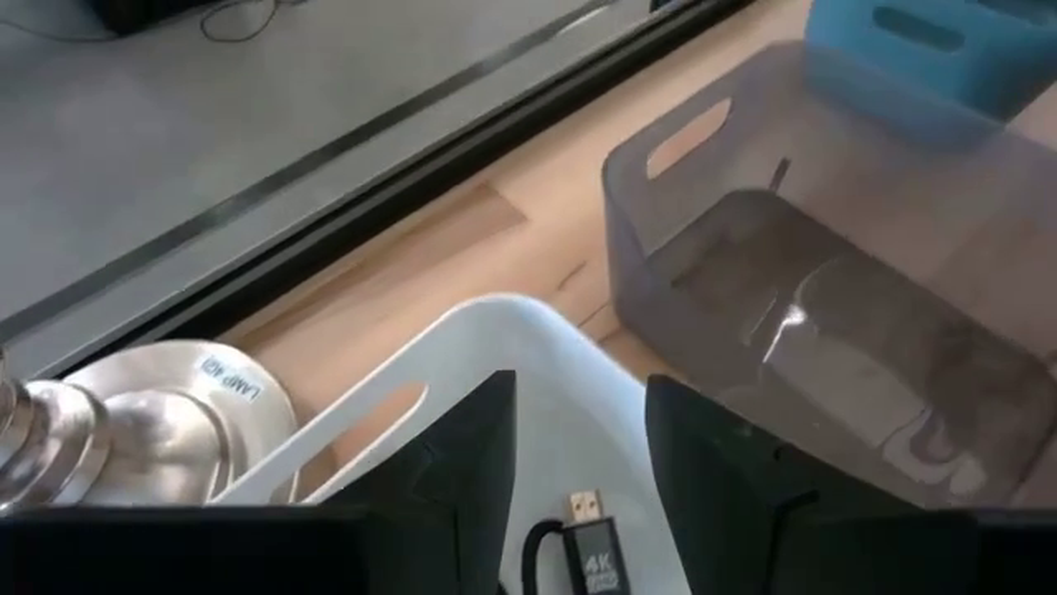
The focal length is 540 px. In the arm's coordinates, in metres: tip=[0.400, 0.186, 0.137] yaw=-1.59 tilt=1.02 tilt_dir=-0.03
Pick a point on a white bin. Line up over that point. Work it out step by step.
White bin: pixel (497, 346)
Where the gripper would land: (559, 538)
Gap right in the image ≈ -0.021 m
Gap up in the image ≈ 0.049 m
Image right, in the arm's axes = (cos(yaw), sin(yaw)) = (cos(-1.59), sin(-1.59)) = (-0.019, -1.000)
Image up, in the arm's axes = (-sin(yaw), cos(yaw)) = (1.000, -0.019)
Move = gap right × image right + gap up × image up = -0.021 × (-0.019, -1.000) + 0.049 × (1.000, -0.019) = (0.049, 0.020) m
Target = tip + move = (0.400, 0.186) + (0.049, 0.020) = (0.449, 0.206) m
Length of the move = √(0.049² + 0.020²) = 0.053 m
Lined up before the move (within 0.02 m)? 0.053 ≥ 0.02, so no
